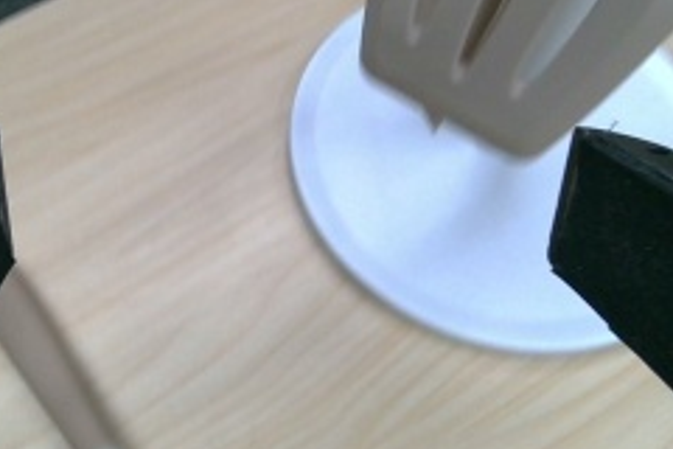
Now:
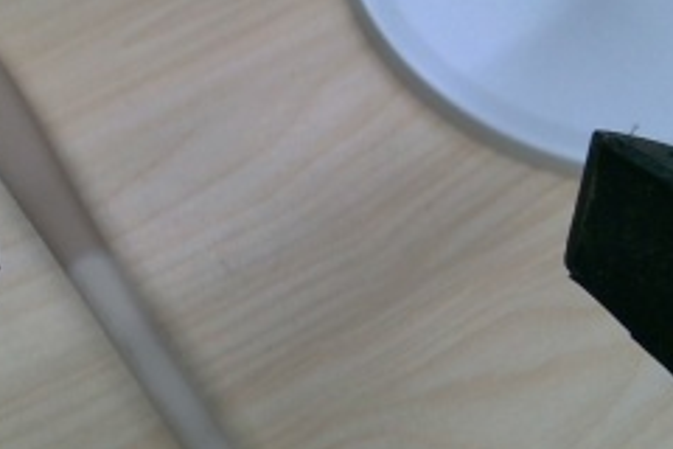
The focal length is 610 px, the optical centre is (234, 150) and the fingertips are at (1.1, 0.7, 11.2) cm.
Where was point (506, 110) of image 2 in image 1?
[425, 299]
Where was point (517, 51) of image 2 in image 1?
[432, 248]
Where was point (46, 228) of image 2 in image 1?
[65, 425]
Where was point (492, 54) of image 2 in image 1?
[413, 252]
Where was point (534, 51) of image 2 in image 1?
[446, 248]
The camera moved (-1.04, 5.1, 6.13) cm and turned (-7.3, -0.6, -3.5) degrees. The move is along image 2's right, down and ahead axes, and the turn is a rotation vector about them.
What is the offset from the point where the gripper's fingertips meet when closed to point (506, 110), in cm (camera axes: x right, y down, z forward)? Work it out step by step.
Same point in image 1: (425, 299)
Lens distortion: small
Without the rotation = (425, 299) rotated by (7.3, 0.6, 3.5) degrees = (421, 230)
Disparity in y = 230 - 110 = 120 px
Pixels from centre = 230 - 150 = 80 px
Depth = (focal length * move down - pixels from centre * move ahead) / disparity = (610 * 5.1 - 80 * 6.13) / 120 = (3111 - 490.4) / 120 = 2620.6 / 120 = 21.8 cm
Right of the camera = (x - centre x) * depth / focal length = (506 - 234) * 21.8 / 610 = 9.7 cm
Down from the camera = (y - centre y) * depth / focal length = (110 - 150) * 21.8 / 610 = -1.4 cm
Offset = (right, down, depth) - fingertips = (9.7, -1.4, 21.8) - (1.1, 0.7, 11.2) = (8.6, -2.1, 10.6) cm
Is that point where the fingertips would close? no
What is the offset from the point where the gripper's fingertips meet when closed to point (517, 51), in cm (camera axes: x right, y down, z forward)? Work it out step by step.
Same point in image 1: (432, 248)
Lens distortion: small
Without the rotation = (432, 248) rotated by (7.3, 0.6, 3.5) degrees = (432, 182)
Disparity in y = 182 - 51 = 131 px
Pixels from centre = 182 - 150 = 32 px
Depth = (focal length * move down - pixels from centre * move ahead) / disparity = (610 * 5.1 - 32 * 6.13) / 131 = (3111 - 196.16) / 131 = 2914.84 / 131 = 22.3 cm
Right of the camera = (x - centre x) * depth / focal length = (517 - 234) * 22.3 / 610 = 10.3 cm
Down from the camera = (y - centre y) * depth / focal length = (51 - 150) * 22.3 / 610 = -3.6 cm
Offset = (right, down, depth) - fingertips = (10.3, -3.6, 22.3) - (1.1, 0.7, 11.2) = (9.2, -4.3, 11.1) cm
Is that point where the fingertips would close? no
